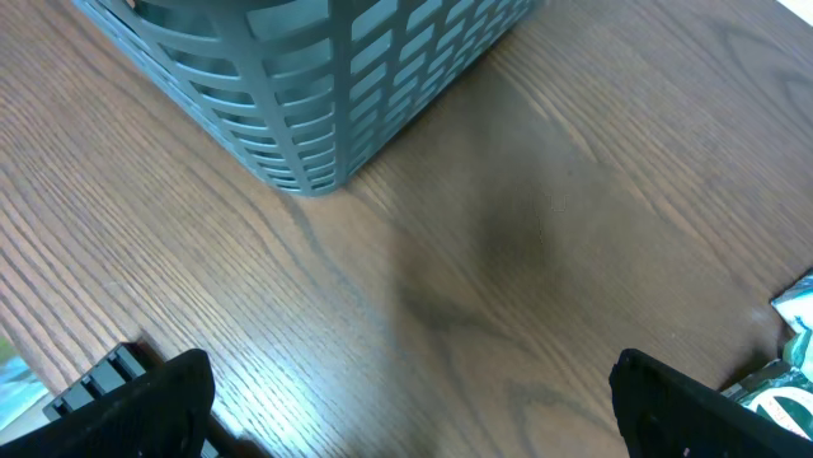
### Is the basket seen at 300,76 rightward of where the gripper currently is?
No.

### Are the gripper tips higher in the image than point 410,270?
No.

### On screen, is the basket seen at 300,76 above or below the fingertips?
Above.

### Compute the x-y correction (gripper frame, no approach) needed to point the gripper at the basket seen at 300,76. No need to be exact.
4 cm to the left and 6 cm up.

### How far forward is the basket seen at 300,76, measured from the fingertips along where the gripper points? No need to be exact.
About 10 cm.

